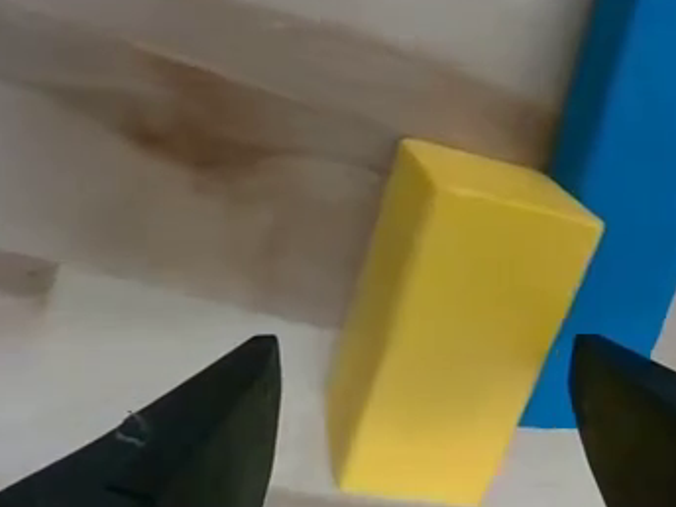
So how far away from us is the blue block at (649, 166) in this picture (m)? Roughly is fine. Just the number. 0.11
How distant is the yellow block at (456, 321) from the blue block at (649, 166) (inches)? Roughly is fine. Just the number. 2
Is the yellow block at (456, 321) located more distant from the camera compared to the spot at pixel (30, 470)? No
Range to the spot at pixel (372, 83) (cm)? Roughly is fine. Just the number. 12
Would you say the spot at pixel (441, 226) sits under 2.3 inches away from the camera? No
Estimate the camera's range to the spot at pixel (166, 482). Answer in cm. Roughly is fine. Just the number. 6
